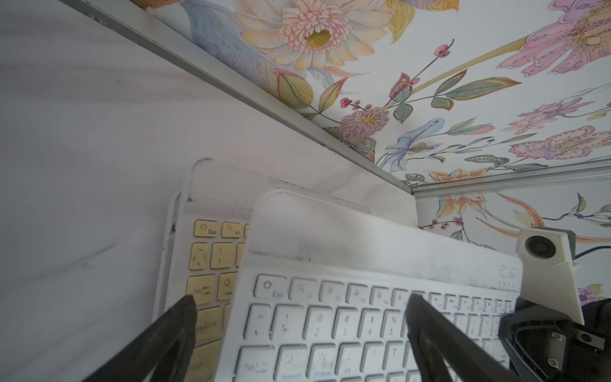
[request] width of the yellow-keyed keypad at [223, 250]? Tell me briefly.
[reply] The yellow-keyed keypad at [223, 250]: about 1.3 centimeters.
